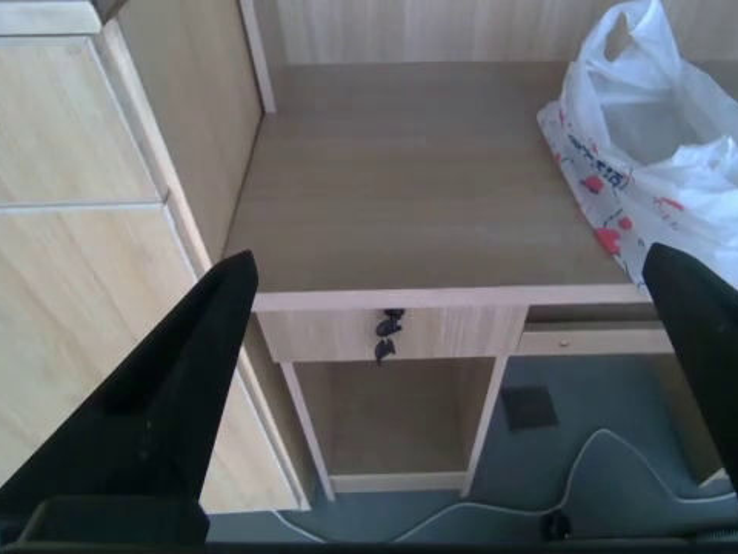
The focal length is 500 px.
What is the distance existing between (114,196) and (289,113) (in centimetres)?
34.3

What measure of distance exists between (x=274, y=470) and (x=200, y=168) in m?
0.55

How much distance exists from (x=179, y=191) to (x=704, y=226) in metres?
0.45

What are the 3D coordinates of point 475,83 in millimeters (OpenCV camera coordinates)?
(159, -284, 737)

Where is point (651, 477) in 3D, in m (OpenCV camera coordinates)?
(0.597, 0.425, 1.014)

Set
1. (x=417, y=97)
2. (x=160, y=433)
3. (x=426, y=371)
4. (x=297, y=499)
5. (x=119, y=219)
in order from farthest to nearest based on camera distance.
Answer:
1. (x=426, y=371)
2. (x=297, y=499)
3. (x=417, y=97)
4. (x=119, y=219)
5. (x=160, y=433)

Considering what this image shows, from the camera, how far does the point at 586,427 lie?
42.83 inches

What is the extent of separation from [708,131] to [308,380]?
612mm

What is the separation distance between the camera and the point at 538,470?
1.04 meters

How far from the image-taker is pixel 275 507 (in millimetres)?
968

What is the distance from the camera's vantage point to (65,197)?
418 mm

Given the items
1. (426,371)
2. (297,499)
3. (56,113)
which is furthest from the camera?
(426,371)

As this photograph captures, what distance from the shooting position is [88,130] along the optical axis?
0.37 metres

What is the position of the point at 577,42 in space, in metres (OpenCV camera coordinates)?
(0.320, -0.359, 0.753)

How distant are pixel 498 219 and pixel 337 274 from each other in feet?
0.63

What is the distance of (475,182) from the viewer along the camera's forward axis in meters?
0.59

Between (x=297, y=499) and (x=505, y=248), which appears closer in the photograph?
(x=505, y=248)

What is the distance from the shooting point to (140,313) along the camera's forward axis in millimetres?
524

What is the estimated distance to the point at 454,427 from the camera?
1011 millimetres

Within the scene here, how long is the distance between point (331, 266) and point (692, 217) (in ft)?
1.09

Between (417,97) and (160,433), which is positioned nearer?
(160,433)

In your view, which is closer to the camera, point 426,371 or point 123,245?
point 123,245

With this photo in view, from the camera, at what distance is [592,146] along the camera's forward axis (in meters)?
0.50
